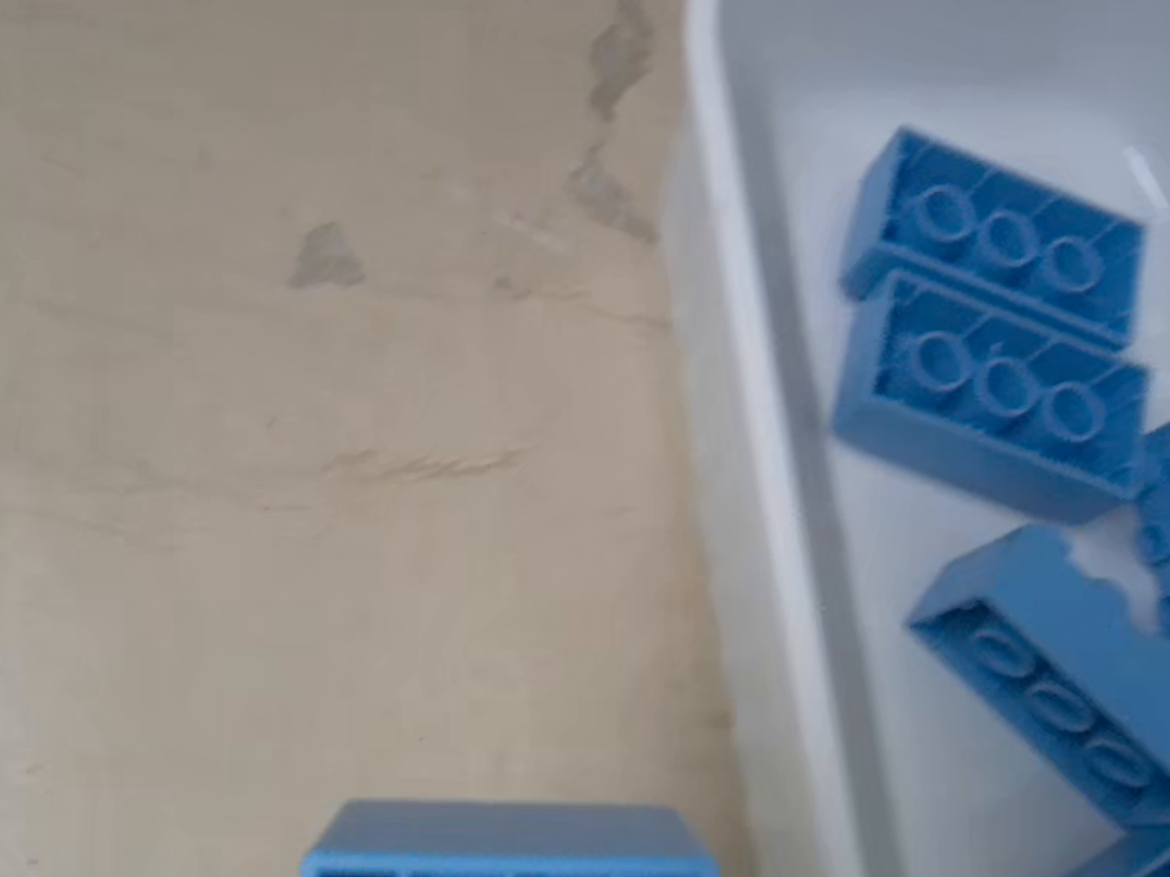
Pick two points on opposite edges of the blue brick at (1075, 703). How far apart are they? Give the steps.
Real size: about 3.4 cm
Endpoints: (1035, 747), (1141, 634)
Size in pixels = sqrt((1141 - 1035)^2 + (747 - 634)^2) = 155 px
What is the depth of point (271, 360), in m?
0.235
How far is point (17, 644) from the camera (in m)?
0.214
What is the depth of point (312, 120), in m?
0.251
